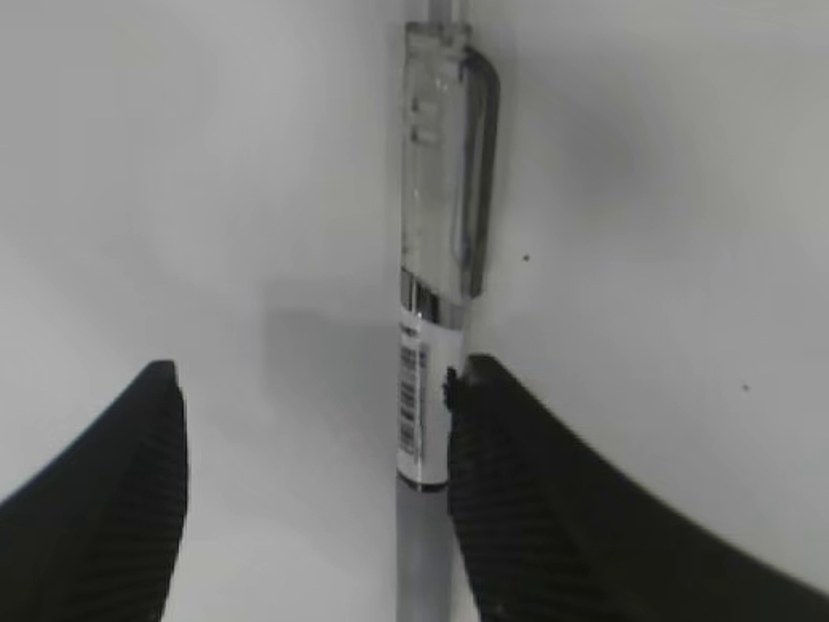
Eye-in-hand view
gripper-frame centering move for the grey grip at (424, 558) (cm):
right: 2.1, down: 5.0
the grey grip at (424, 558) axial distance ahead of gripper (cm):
1.1
